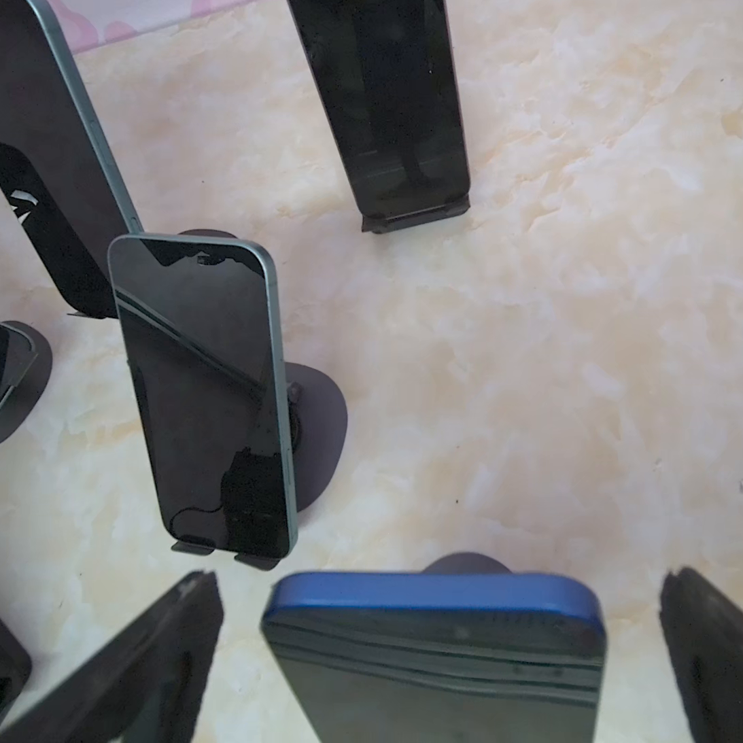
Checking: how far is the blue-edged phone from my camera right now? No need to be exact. About 9 centimeters.
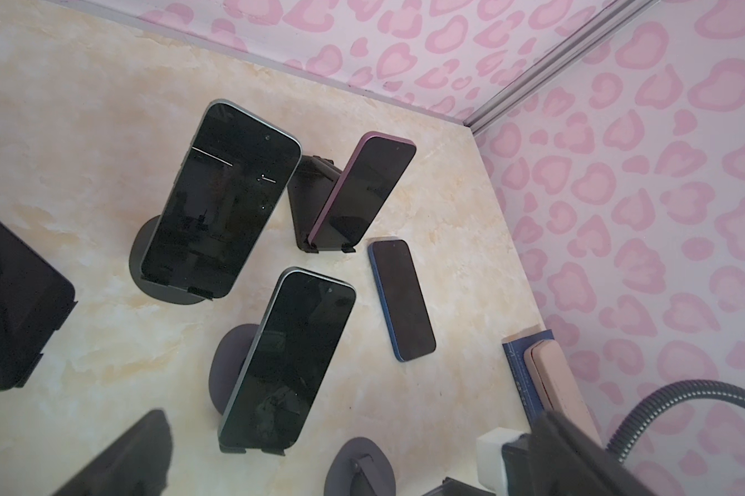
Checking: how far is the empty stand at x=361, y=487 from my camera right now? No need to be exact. About 36 centimeters.
